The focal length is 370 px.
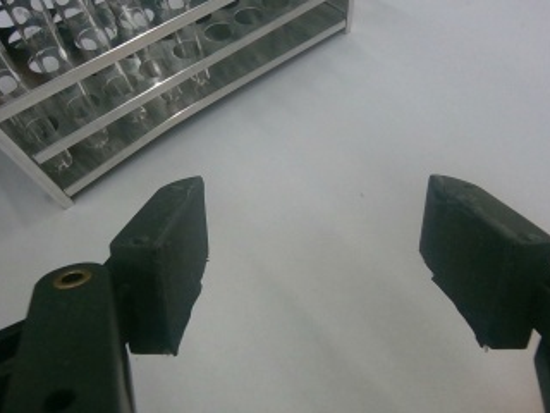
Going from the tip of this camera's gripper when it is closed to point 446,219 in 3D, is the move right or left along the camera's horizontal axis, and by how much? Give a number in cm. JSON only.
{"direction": "right", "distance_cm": 2.9}

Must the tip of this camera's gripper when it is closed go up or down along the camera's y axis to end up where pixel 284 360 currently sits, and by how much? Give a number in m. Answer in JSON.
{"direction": "down", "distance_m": 0.063}

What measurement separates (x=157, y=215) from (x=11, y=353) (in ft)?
0.11

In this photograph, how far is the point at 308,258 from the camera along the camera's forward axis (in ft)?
0.64

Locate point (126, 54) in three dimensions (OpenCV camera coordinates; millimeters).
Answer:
(-73, -75, 187)

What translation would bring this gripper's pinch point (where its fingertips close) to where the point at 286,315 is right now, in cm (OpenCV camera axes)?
(-0.7, 4.6, 6.8)

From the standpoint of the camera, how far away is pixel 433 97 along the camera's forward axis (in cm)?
25.1

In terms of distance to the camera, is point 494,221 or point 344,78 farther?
point 344,78

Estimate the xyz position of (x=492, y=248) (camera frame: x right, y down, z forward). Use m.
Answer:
(0.044, 0.009, 0.074)

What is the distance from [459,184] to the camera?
0.09m

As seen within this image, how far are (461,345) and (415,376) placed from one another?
0.03m

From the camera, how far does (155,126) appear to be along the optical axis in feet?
0.76

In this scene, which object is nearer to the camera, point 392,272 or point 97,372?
point 97,372

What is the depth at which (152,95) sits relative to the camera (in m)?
0.21

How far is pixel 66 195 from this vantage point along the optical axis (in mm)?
214

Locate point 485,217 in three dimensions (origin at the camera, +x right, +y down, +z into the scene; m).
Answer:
(0.044, 0.002, 0.077)

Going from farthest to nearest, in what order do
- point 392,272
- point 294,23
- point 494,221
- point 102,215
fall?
point 294,23 → point 102,215 → point 392,272 → point 494,221

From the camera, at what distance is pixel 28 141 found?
0.612 feet

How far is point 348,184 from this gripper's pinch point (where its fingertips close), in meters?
0.11

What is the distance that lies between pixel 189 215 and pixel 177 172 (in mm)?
148

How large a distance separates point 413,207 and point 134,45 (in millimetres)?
168

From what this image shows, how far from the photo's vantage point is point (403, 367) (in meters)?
0.16

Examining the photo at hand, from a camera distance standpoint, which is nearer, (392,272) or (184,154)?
(392,272)

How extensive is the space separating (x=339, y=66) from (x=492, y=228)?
22.6cm

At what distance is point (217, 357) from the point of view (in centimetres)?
17.3

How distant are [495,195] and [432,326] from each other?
0.09 m

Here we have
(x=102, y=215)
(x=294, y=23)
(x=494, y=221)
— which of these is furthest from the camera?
(x=294, y=23)
